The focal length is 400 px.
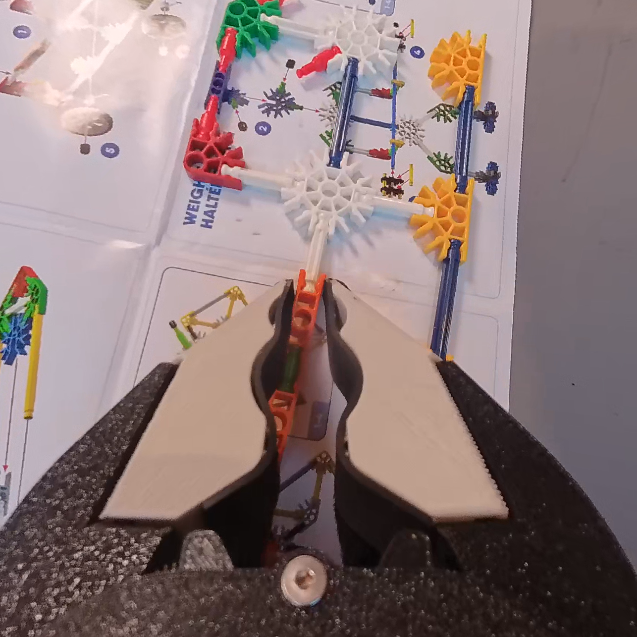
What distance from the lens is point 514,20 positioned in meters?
0.199

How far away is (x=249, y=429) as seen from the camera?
0.256 ft

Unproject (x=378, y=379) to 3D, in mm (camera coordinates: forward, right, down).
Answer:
(91, 14, 14)

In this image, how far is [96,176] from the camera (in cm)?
15.7

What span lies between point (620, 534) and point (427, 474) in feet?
0.430

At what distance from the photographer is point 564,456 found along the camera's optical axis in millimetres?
151

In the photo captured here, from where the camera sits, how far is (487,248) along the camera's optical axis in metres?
0.169

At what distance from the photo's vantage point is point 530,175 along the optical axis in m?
0.179

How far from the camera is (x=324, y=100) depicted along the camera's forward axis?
178 millimetres

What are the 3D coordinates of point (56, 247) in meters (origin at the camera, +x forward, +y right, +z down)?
(0.149, -0.098, -0.026)

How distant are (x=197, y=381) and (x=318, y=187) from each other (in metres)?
0.101

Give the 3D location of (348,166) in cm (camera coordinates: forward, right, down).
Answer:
(16.7, 1.2, -6.2)

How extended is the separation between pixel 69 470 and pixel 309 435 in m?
0.085

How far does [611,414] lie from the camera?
15.7cm

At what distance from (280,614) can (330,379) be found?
102 mm

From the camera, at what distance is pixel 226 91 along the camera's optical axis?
6.83 inches

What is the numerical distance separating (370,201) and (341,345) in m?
0.079
